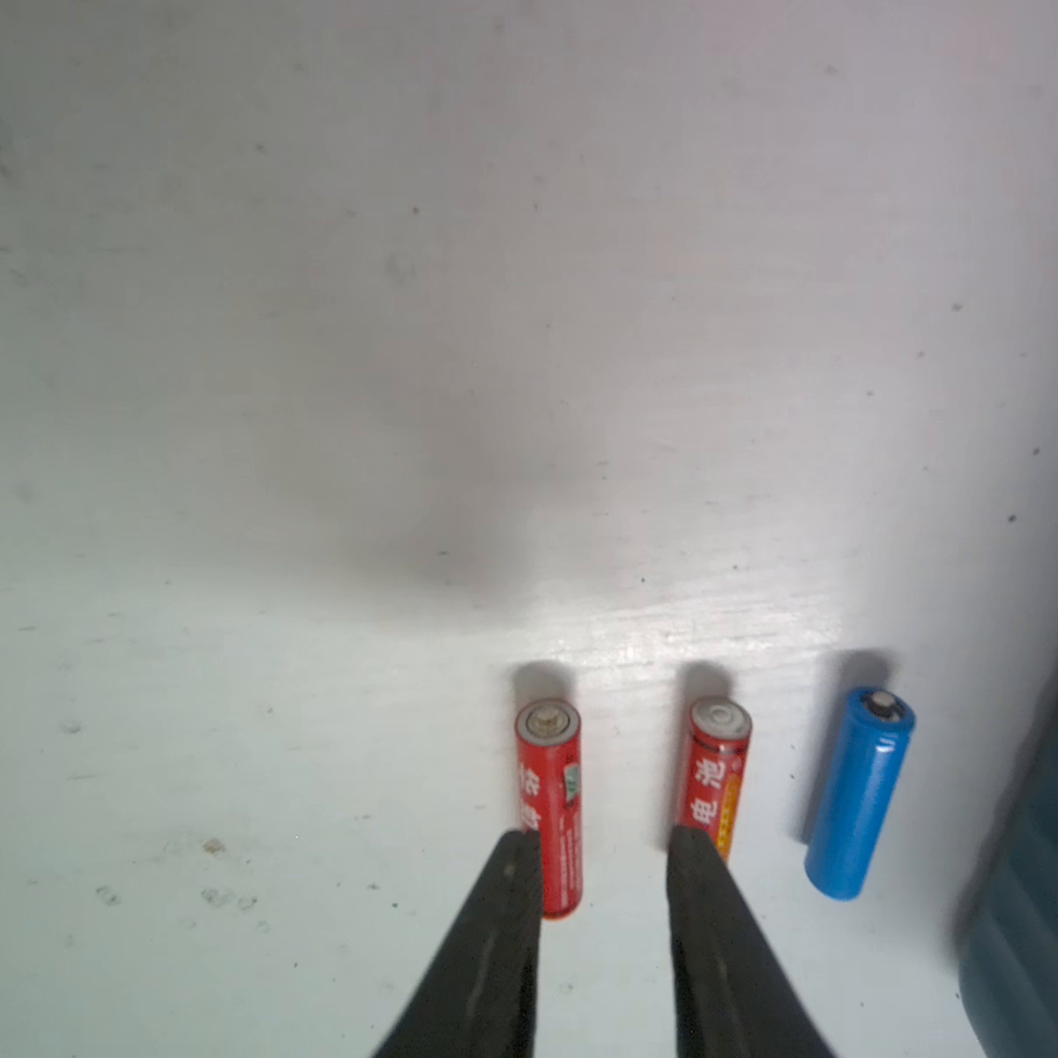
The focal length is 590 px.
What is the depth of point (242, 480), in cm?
10.1
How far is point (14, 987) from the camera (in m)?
0.139
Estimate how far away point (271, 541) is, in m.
0.105
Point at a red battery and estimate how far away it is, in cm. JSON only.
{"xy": [549, 807], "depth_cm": 11.8}
